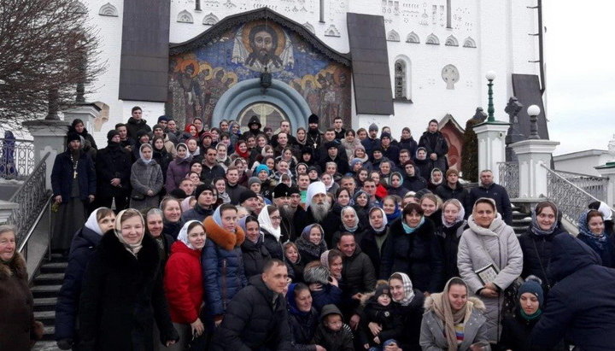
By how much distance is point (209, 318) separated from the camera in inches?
247

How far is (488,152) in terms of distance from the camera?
15.0m

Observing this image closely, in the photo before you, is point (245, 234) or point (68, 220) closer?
point (245, 234)

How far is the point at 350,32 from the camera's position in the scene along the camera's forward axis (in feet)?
74.2

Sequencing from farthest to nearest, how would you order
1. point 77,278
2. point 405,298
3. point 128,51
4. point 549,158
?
point 128,51 → point 549,158 → point 405,298 → point 77,278

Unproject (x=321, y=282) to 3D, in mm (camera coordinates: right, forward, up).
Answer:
(143, 7125, -1080)

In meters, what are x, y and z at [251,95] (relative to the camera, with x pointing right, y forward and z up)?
(-1.68, 21.16, 2.41)

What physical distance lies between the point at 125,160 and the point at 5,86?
2014 mm

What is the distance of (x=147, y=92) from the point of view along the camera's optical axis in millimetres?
20000

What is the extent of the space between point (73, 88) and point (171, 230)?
19.1 feet

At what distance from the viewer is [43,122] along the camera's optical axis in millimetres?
11148

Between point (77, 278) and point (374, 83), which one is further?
point (374, 83)

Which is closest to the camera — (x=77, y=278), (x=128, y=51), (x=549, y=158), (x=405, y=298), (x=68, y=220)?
(x=77, y=278)

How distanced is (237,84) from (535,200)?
33.5 feet

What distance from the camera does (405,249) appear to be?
736cm

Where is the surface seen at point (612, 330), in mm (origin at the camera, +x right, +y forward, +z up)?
(1799, 4148, -911)

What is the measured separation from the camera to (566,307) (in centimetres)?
425

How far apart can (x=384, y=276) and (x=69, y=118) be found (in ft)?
26.0

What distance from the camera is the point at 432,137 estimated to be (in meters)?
13.7

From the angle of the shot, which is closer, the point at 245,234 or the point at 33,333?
the point at 33,333

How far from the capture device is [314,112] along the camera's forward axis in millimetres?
21609

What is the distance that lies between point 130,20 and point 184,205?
13913 mm

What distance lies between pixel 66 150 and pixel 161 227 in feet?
15.9
